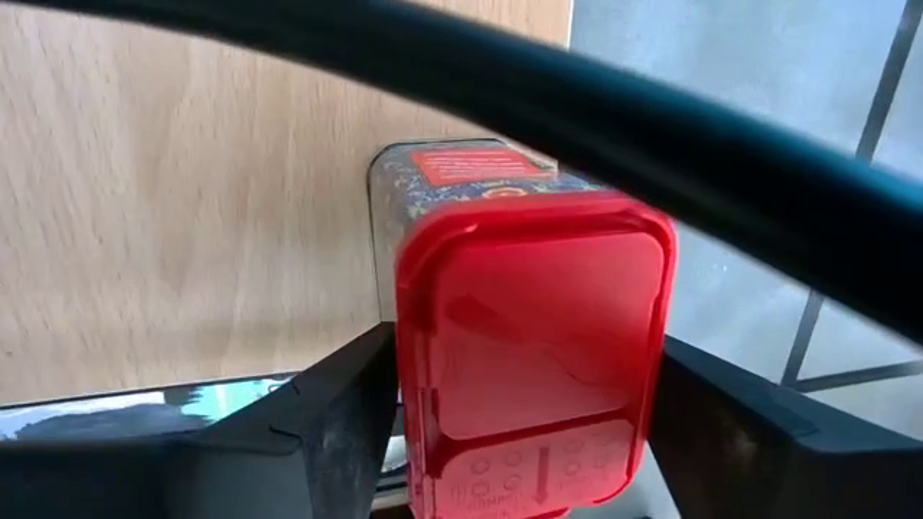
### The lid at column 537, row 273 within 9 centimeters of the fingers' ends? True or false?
true

